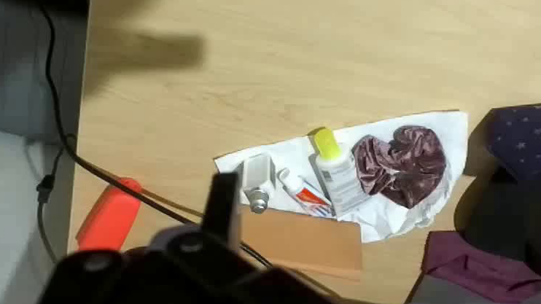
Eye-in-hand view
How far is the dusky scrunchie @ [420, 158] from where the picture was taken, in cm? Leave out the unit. 57.2
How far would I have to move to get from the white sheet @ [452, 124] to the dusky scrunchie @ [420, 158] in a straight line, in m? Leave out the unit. 0.050
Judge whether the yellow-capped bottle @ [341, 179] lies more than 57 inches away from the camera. no
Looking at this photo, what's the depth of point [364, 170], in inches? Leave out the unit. 23.1
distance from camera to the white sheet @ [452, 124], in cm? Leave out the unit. 56.8
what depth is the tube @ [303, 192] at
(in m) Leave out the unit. 0.615
